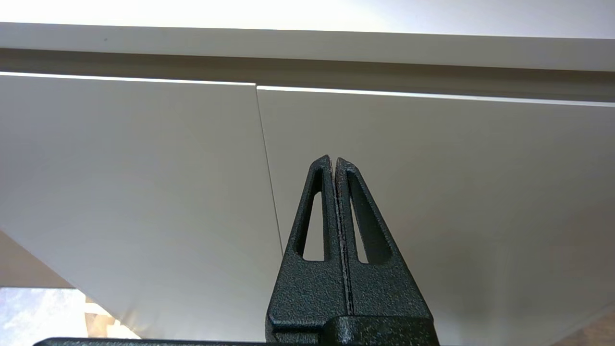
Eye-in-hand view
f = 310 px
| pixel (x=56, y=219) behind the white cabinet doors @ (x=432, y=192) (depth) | 157mm |
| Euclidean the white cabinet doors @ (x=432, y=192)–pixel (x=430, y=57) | 159mm |
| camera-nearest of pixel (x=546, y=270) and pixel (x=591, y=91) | pixel (x=591, y=91) |
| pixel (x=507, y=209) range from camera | 363mm |
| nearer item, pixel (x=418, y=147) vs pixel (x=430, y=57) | pixel (x=430, y=57) |
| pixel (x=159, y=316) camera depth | 792mm |
